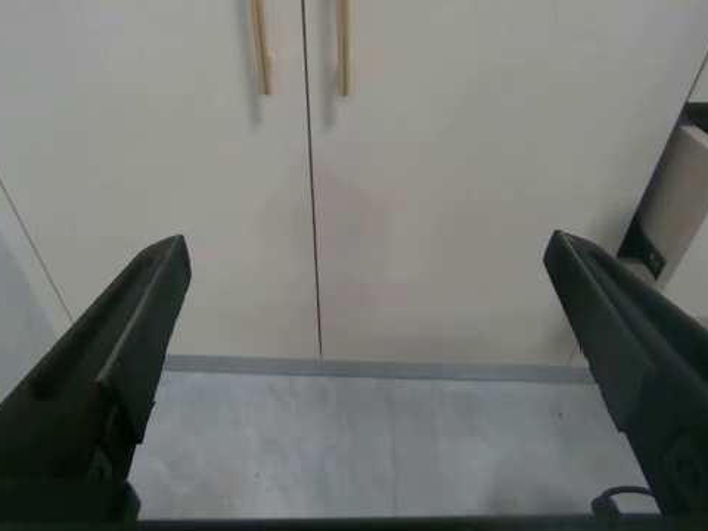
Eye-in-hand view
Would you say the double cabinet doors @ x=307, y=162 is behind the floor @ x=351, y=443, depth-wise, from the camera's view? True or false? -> false
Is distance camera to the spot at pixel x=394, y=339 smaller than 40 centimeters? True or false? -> false
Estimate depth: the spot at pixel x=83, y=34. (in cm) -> 48.5 centimeters
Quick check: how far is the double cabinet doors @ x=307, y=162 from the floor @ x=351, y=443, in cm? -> 49.8 centimeters
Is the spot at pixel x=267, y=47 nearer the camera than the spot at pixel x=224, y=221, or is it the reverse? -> the spot at pixel x=267, y=47
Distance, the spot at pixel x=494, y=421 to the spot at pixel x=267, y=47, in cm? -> 71.4 centimeters
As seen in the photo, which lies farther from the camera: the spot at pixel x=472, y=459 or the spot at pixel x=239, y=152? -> the spot at pixel x=472, y=459
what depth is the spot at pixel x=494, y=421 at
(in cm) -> 86.7 centimeters
